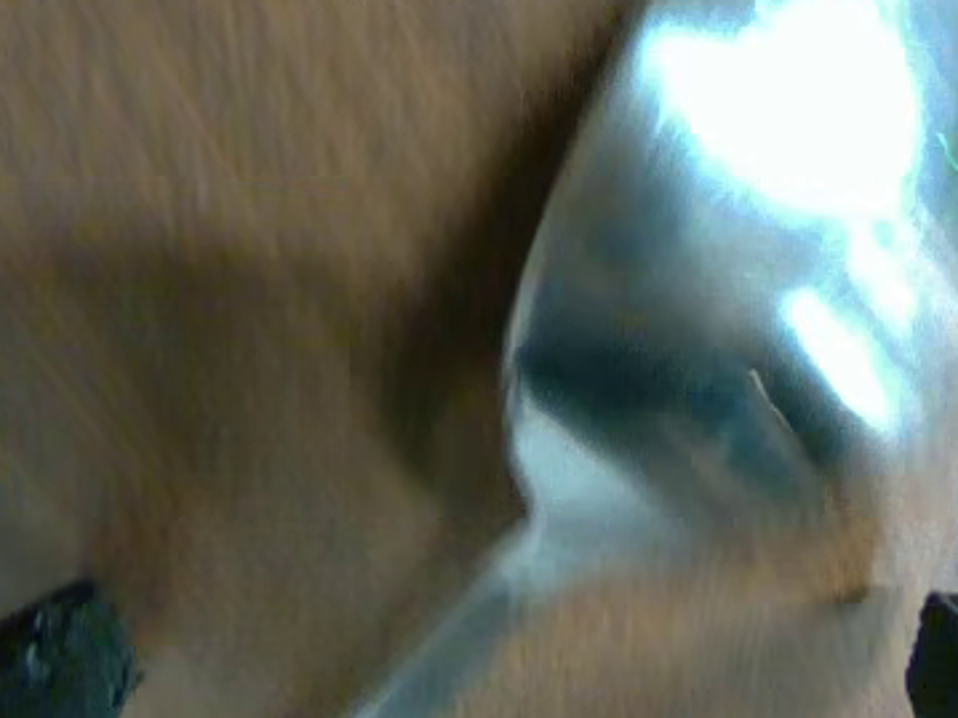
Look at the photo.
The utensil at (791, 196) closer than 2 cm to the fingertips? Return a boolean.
False

